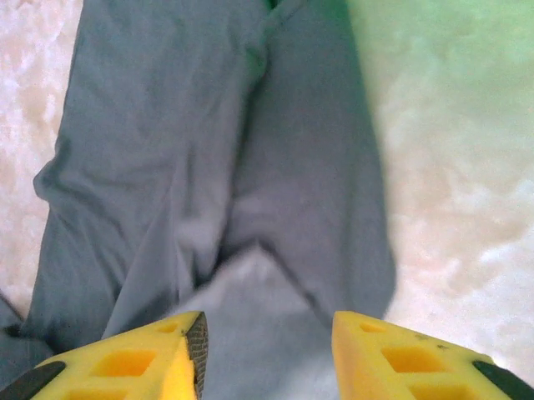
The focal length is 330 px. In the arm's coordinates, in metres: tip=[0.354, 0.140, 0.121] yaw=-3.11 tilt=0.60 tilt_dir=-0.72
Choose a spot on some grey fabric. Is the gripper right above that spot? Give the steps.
Grey fabric: pixel (215, 131)
Spot straight below the gripper: (352, 254)
Offset right in the picture ≈ -0.094 m
Offset up in the picture ≈ 0.078 m
Picture right, in the arm's axes = (cos(yaw), sin(yaw)) = (cos(-3.11), sin(-3.11)) = (-1.000, -0.032)
Picture up, in the arm's axes = (-sin(yaw), cos(yaw)) = (0.032, -1.000)
Move = offset right * picture right + offset up * picture up = -0.094 * (-1.000, -0.032) + 0.078 * (0.032, -1.000) = (0.096, -0.075) m
Target = tip + move = (0.354, 0.140) + (0.096, -0.075) = (0.450, 0.065) m
Length of the move = sqrt(0.096^2 + (-0.075)^2) = 0.122 m
Lined up (within 0.02 m)? 0.122 >= 0.02, so no
